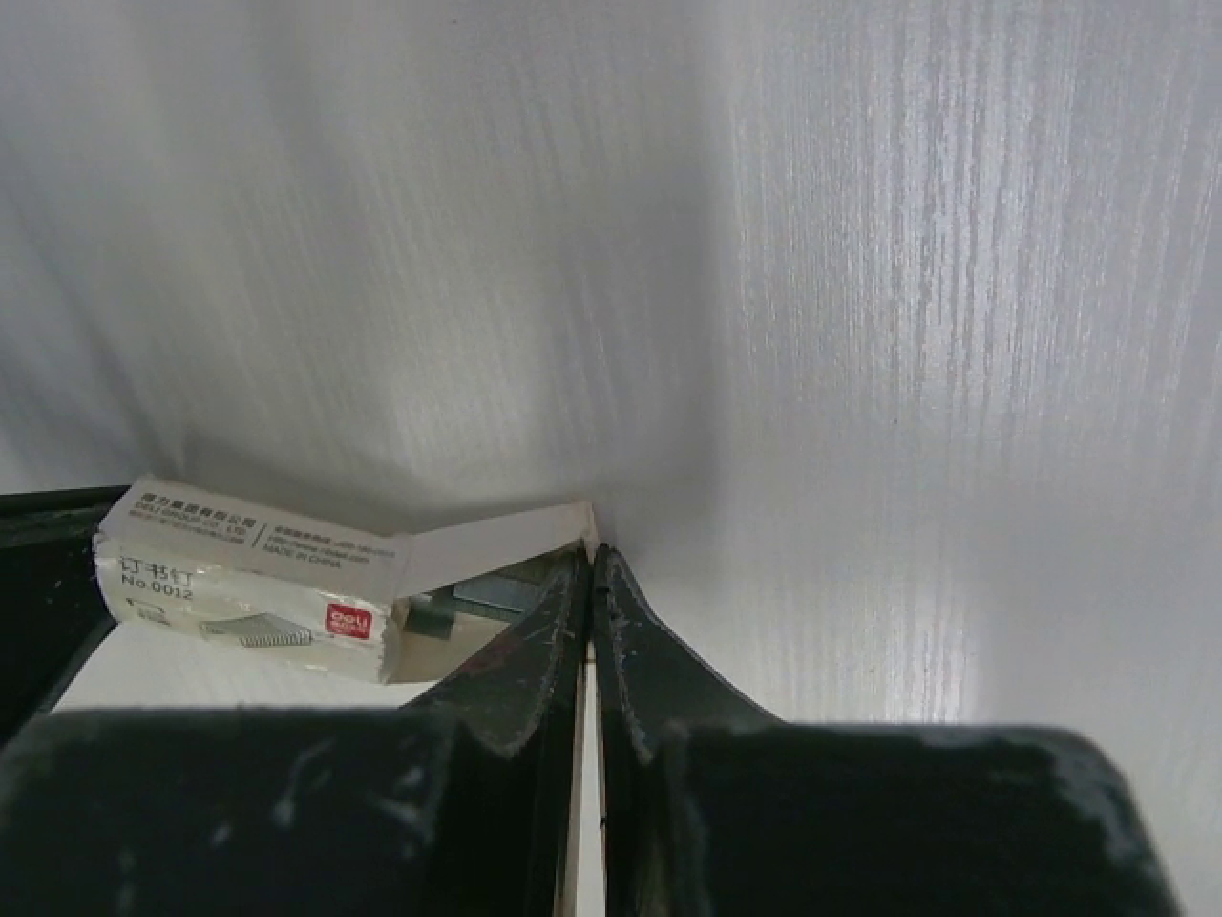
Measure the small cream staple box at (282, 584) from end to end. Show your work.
Actual size ≈ 5.7 cm
Endpoints: (97, 541), (394, 610)
Size in the image = √((394 − 97)² + (610 − 541)²) = 305 px
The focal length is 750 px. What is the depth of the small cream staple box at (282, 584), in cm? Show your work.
Depth = focal length × actual size / size in the image = 750 × 5.7 / 305 = 14.0 cm
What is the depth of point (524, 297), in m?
0.127
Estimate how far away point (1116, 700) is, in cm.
14.8
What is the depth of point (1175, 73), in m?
0.099
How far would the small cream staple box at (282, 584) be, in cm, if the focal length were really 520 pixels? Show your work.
Depth = focal length × actual size / size in the image = 520 × 5.7 / 305 = 9.7 cm
